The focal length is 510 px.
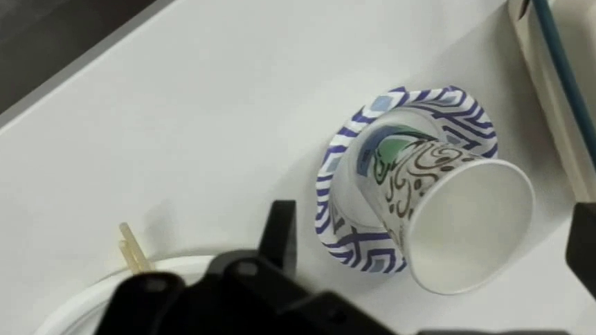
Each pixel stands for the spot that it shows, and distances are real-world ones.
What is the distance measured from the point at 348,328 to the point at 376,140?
0.26 metres

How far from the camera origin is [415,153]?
11.89 inches

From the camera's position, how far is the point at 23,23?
3.276 ft

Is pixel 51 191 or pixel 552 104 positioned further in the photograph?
pixel 552 104

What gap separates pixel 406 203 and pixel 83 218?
0.653 feet

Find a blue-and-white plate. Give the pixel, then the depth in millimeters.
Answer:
[366,256], 375 millimeters

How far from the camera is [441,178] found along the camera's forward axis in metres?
0.27

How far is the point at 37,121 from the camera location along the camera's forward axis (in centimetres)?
29.5

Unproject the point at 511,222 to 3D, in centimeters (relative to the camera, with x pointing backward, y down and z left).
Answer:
(-29.2, 3.3, -12.6)

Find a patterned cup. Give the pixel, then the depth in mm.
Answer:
(436,193), 270 mm

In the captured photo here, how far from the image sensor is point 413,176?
0.937 ft

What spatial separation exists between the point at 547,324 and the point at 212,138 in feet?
1.44

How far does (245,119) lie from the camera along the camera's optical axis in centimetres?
33.2

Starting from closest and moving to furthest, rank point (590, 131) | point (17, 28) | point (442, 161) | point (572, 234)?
point (572, 234) < point (442, 161) < point (590, 131) < point (17, 28)

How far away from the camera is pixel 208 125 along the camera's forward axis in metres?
0.33

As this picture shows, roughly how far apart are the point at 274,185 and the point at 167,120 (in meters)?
0.09

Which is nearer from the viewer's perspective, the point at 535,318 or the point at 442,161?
the point at 442,161

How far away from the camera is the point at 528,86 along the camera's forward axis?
39.7 centimetres

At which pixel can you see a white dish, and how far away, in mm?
(51,331), 339 mm

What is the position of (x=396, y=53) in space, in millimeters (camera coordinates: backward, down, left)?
(-347, -79, -68)

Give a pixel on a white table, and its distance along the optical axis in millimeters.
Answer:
(167, 97), 311 millimeters
